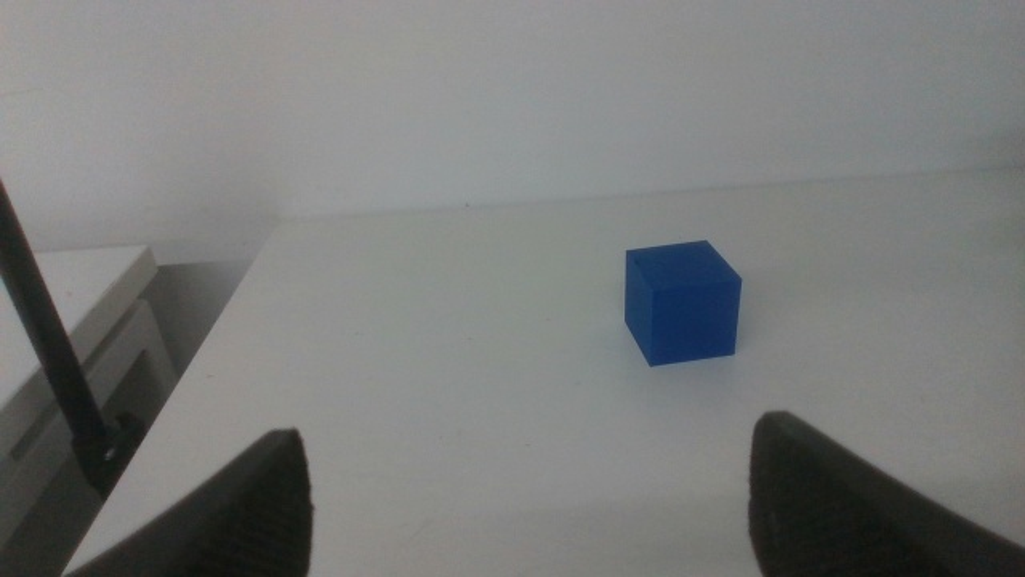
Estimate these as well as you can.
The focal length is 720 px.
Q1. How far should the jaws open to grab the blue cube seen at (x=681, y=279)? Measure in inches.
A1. 2.7 inches

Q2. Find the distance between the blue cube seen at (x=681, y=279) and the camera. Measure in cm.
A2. 39.7 centimetres

